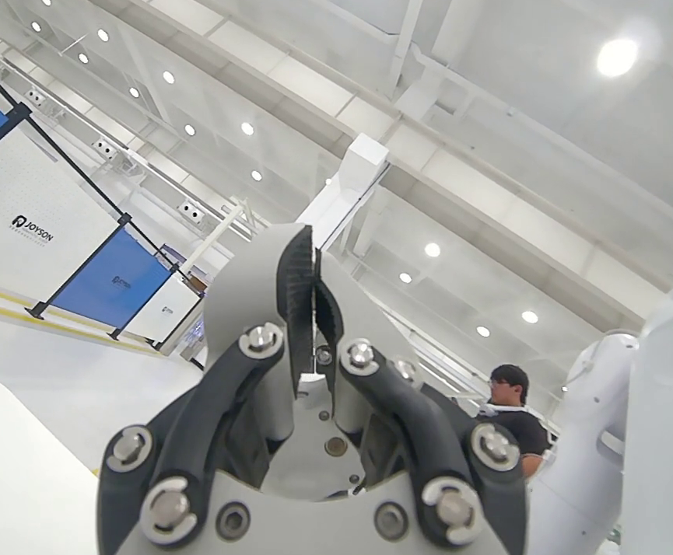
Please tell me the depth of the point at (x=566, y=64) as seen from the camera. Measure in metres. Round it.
3.4 meters.
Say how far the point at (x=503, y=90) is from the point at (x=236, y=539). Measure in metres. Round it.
4.8 meters.
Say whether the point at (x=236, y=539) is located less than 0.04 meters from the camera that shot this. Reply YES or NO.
NO.
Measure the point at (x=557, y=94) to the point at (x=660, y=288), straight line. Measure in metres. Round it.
2.8 meters.
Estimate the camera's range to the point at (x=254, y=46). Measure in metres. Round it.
5.2 meters.
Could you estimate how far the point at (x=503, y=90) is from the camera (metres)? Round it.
4.0 meters.
